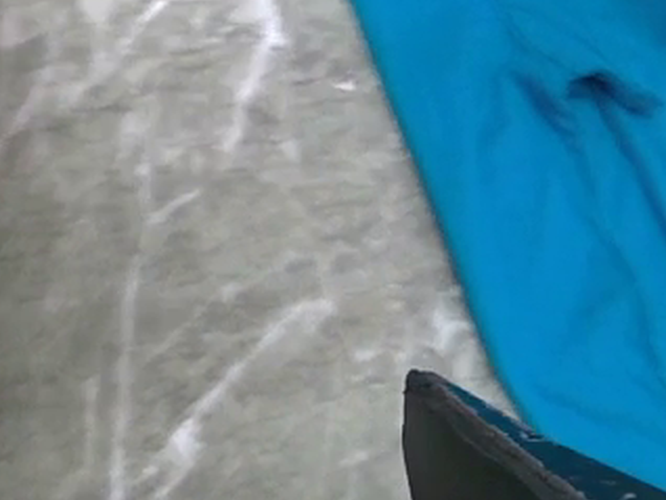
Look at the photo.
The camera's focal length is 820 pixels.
- How far from the camera would you say pixel (342, 212) is? In cm, please. Leave out the unit.
= 38.6
- Need depth of pixel (109, 402) from the camera. In cm, please. Leave out the unit.
= 32.0
- In terms of distance from the camera, by what margin does pixel (572, 176) exceed pixel (15, 396)? In cm, please. Leave out the unit.
= 13.7
- Which one is more in the foreground, pixel (206, 291) or pixel (612, 199)?
= pixel (206, 291)
- Determine the distance from pixel (342, 212) to pixel (380, 168). In cm, please. Leave out the unit.
= 3.1
